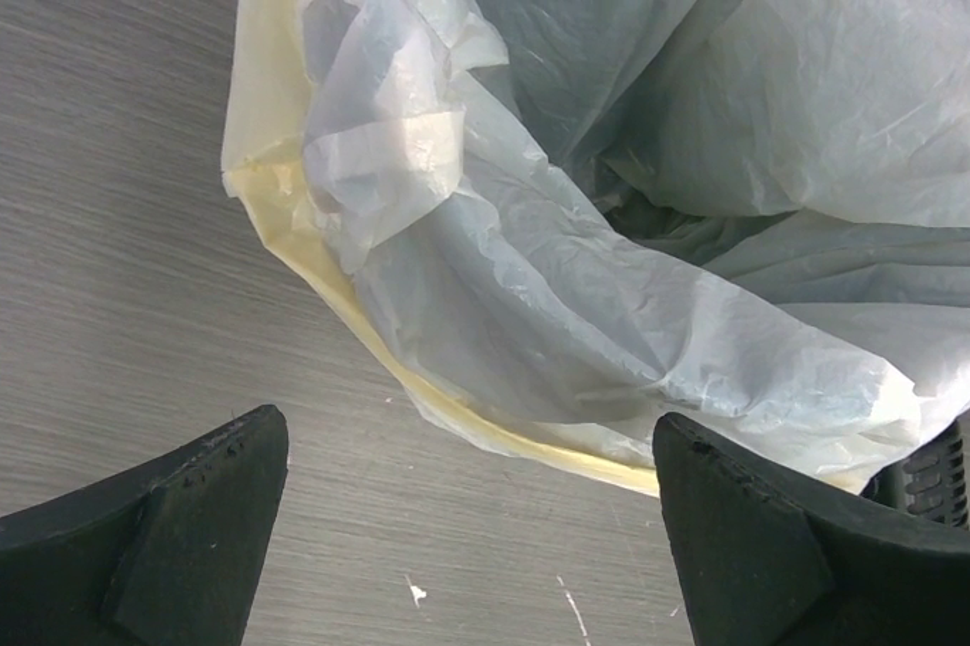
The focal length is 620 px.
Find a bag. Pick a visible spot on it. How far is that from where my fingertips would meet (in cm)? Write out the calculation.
Where the fingertips would meet: pixel (468, 418), depth ≈ 14.9 cm
Bag: pixel (517, 375), depth ≈ 14.4 cm
Ahead = object depth - fingertip depth = 14.4 - 14.9 = -0.5 cm
Right of the fingertips ≈ 1.2 cm
Down from the fingertips ≈ -1.1 cm
Distance = √(ahead² + right² + down²) = √((-0.5)² + 1.2² + (-1.1)²) = 1.7 cm
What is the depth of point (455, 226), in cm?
12.1
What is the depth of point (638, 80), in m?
0.32
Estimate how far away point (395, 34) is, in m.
0.11
